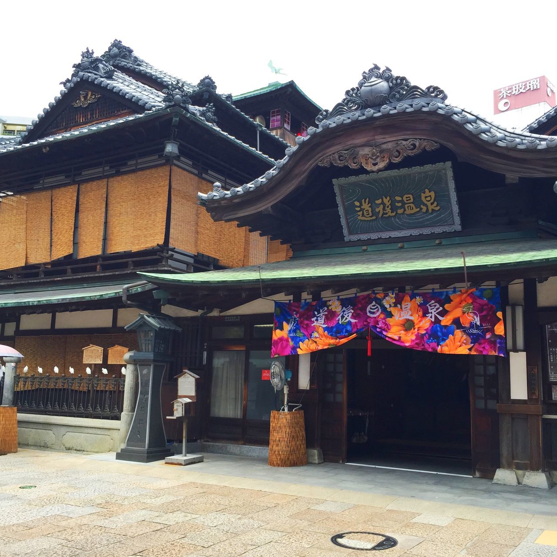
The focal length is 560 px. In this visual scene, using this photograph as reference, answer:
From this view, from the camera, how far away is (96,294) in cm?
1362

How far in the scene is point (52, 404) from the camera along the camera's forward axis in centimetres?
1493

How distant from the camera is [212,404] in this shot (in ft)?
45.8

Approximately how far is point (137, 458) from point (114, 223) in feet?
23.6

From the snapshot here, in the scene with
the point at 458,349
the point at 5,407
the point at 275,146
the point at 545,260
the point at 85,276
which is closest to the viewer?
the point at 545,260

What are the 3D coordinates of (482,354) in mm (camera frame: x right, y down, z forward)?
(3816, 1427, 10422)

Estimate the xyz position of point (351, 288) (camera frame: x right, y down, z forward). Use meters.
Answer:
(1.41, 0.19, 10.77)

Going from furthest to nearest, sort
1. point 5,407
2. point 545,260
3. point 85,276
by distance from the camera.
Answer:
1. point 85,276
2. point 5,407
3. point 545,260

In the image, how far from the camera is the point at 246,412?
13.4 metres

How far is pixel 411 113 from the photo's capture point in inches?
426

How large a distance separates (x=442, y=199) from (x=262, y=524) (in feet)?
24.4

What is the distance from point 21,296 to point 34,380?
2.49 m

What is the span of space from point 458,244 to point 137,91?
1191cm

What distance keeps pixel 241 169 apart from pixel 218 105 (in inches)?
91.4

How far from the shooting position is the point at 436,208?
11773 millimetres

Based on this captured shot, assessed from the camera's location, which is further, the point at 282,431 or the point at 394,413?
the point at 394,413

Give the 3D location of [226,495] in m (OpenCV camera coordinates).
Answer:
(-0.83, 3.46, 8.88)

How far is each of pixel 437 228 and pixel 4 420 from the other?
11.0 m

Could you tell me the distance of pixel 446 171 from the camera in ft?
36.8

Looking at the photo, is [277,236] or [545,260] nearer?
[545,260]

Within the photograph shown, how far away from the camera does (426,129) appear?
35.6 ft

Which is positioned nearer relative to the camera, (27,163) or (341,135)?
(341,135)

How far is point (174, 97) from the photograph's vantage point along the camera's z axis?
47.1ft
